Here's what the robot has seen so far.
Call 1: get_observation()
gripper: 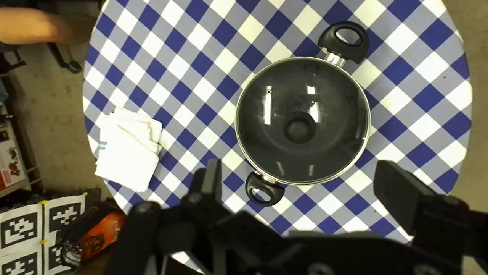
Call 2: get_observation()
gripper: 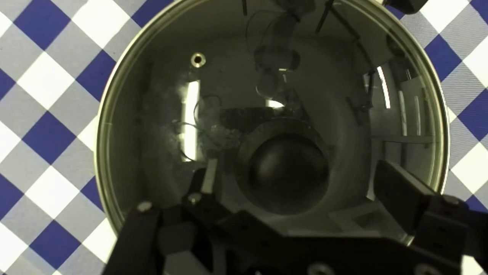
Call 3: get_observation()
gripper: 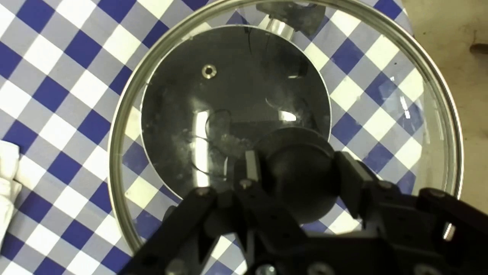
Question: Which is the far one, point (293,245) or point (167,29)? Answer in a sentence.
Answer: Of the two, point (293,245) and point (167,29), the farther is point (167,29).

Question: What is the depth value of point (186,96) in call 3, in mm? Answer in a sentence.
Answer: Relative to the camera, point (186,96) in call 3 sits at a depth of 218 millimeters.

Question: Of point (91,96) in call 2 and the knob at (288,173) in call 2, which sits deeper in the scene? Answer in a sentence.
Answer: Of point (91,96) in call 2 and the knob at (288,173) in call 2, the one with the larger depth is point (91,96) in call 2.

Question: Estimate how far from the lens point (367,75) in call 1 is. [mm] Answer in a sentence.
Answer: Seen from the camera, point (367,75) in call 1 lies at a depth of 571 millimeters.

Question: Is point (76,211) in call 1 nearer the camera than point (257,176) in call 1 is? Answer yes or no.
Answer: no

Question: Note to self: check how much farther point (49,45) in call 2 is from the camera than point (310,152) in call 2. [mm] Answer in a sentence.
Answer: From the viewpoint, point (49,45) in call 2 is farther than point (310,152) in call 2 by approximately 144 millimeters.

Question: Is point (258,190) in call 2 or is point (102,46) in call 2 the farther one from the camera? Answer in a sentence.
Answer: Of the two, point (258,190) in call 2 and point (102,46) in call 2, the farther is point (102,46) in call 2.

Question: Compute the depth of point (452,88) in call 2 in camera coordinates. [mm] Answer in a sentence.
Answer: The distance from the camera to point (452,88) in call 2 is 303 millimeters.

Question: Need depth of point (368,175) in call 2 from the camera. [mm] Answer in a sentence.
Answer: The camera depth at point (368,175) in call 2 is 234 millimeters.

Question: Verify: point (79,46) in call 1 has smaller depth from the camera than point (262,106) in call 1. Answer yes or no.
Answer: no

